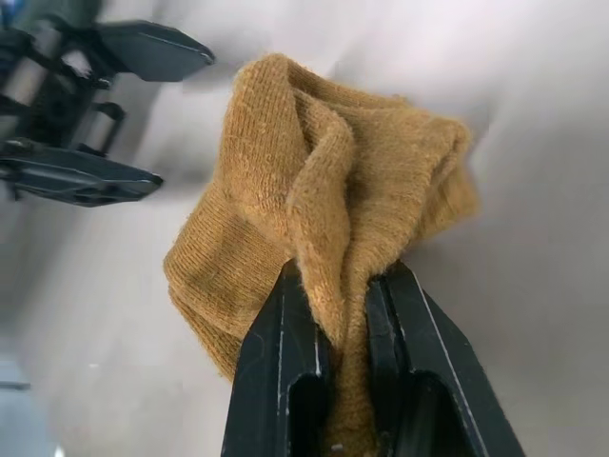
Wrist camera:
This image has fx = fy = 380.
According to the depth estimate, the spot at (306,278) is 68 mm from the camera.
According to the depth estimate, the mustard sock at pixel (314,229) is 70 mm from the camera.
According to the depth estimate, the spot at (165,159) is 188 mm from the camera.
